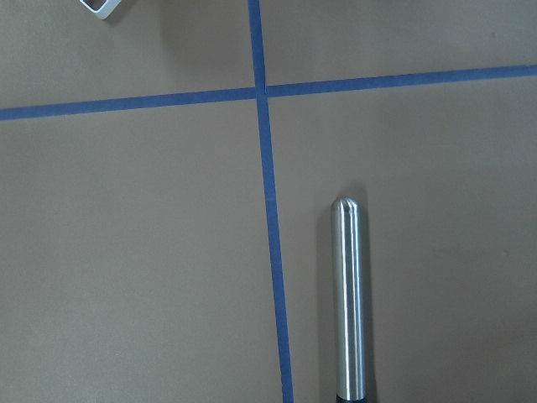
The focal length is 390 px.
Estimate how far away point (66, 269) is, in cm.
34.6
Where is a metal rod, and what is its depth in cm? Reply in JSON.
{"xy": [346, 214], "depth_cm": 33.4}
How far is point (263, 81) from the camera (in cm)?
33.6
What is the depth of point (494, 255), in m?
0.350
